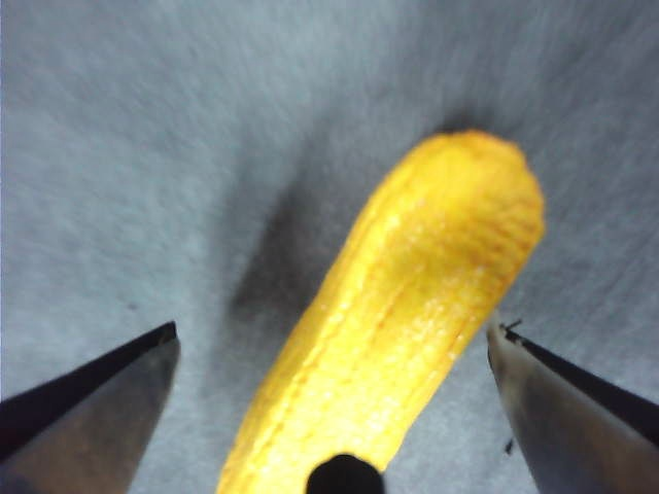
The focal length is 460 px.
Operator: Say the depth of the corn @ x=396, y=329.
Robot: ~11.3 centimetres.
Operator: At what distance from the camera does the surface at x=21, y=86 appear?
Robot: ~14.5 centimetres.
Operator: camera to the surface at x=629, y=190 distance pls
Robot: ~14.4 centimetres.
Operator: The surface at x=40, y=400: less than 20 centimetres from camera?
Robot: Yep.
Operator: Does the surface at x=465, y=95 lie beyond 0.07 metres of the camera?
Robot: Yep.
